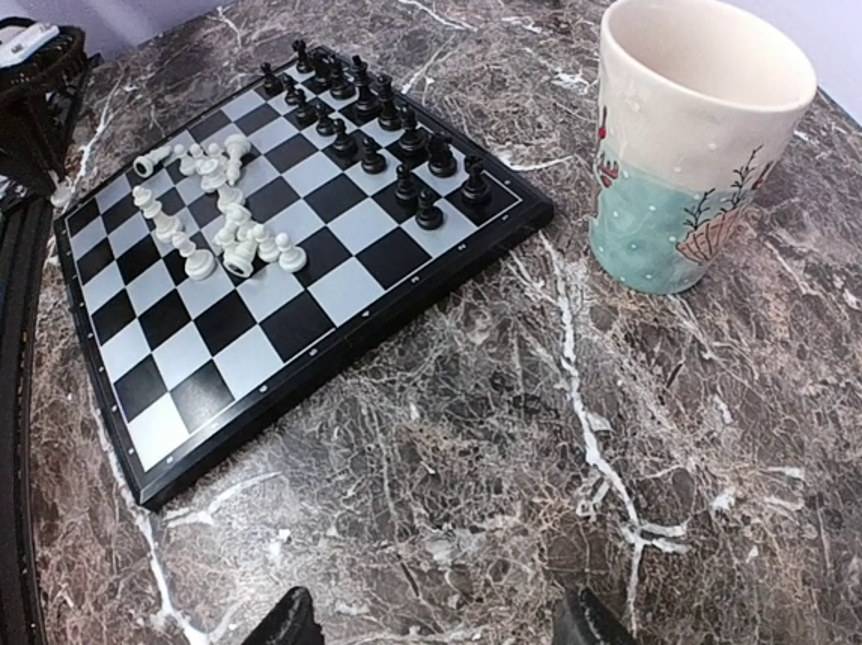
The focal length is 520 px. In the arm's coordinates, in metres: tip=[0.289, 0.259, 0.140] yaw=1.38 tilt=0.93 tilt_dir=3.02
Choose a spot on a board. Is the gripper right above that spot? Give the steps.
Board: pixel (197, 364)
Going straight down, the gripper lands at: (464, 605)
Error right in the image ≈ -0.142 m
Error up in the image ≈ 0.118 m
Image right, in the arm's axes = (cos(yaw), sin(yaw)) = (cos(1.38), sin(1.38)) = (0.190, 0.982)
Image up, in the arm's axes = (-sin(yaw), cos(yaw)) = (-0.982, 0.190)
Move = error right × image right + error up × image up = -0.142 × (0.190, 0.982) + 0.118 × (-0.982, 0.190) = (-0.143, -0.117) m
Goal = tip + move = (0.289, 0.259) + (-0.143, -0.117) = (0.146, 0.142) m
Length of the move = √((-0.143)² + (-0.117)²) = 0.185 m
Lined up (within 0.02 m)? 0.185 ≥ 0.02, so no
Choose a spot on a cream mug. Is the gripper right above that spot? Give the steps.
Cream mug: pixel (692, 72)
Going straight down, the gripper lands at: (464, 605)
Error right in the image ≈ 0.123 m
Error up in the image ≈ 0.218 m
Image right, in the arm's axes = (cos(yaw), sin(yaw)) = (cos(1.38), sin(1.38)) = (0.190, 0.982)
Image up, in the arm's axes = (-sin(yaw), cos(yaw)) = (-0.982, 0.190)
Move = error right × image right + error up × image up = 0.123 × (0.190, 0.982) + 0.218 × (-0.982, 0.190) = (-0.191, 0.162) m
Goal = tip + move = (0.289, 0.259) + (-0.191, 0.162) = (0.098, 0.421) m
Length of the move = √((-0.191)² + 0.162²) = 0.250 m
Lined up (within 0.02 m)? 0.250 ≥ 0.02, so no
